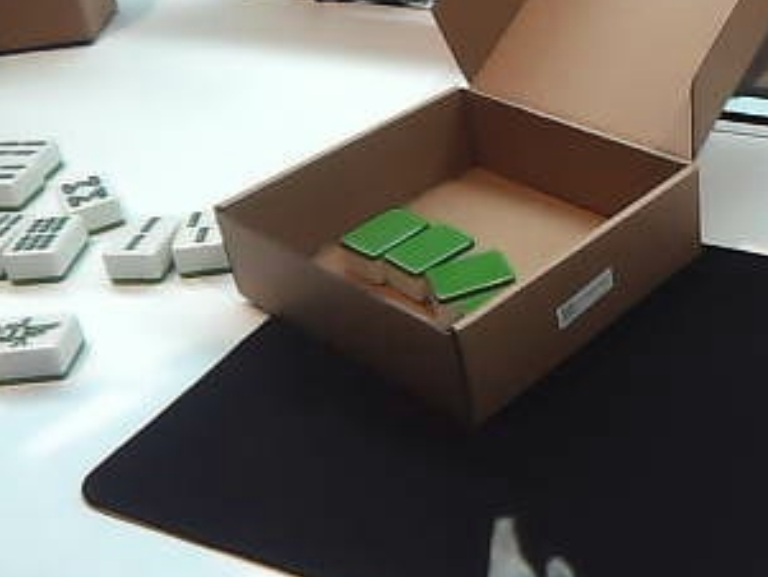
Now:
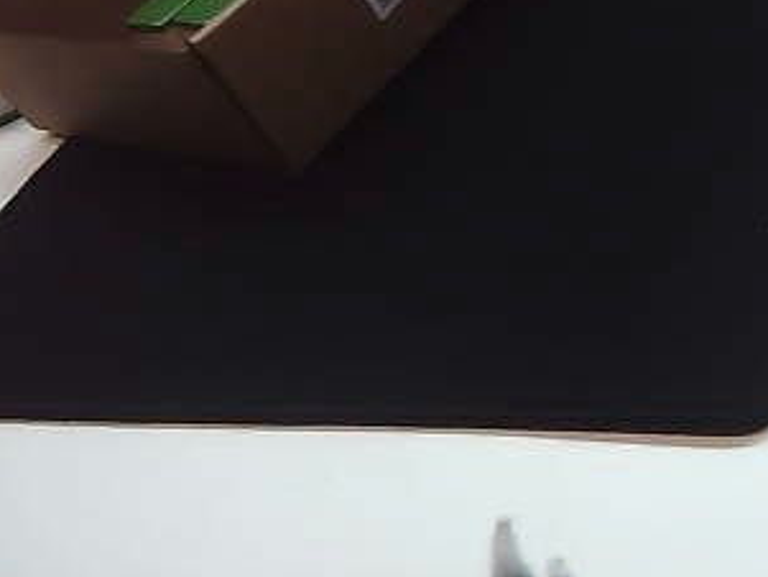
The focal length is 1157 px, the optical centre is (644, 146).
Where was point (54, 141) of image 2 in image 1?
[259, 314]
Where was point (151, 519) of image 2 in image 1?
out of view
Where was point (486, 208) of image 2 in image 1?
[624, 512]
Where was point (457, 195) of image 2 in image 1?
[602, 493]
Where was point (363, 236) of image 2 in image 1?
[529, 501]
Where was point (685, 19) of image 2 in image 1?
out of view
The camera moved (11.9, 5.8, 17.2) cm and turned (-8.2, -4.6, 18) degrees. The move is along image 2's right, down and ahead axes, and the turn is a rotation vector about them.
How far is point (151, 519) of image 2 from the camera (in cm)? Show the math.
Match in image 1: out of view, so can't triangulate
Depth: about 30.7 cm
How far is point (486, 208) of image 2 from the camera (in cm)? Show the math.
Match in image 1: (624, 512)
Lens distortion: small
Without the rotation = (624, 512) rotated by (8.2, 4.6, -18) degrees = (800, 315)
Shift in x = 800 - 486 = 314 px
Pixels from centre = 800 - 644 = 156 px
Depth = (focal length * move right - pixels from centre * move ahead) / shift = (1157 * 11.9 - 156 * 17.2) / 314 = (13768.3 - 2683.2) / 314 = 11085.1 / 314 = 35.3 cm
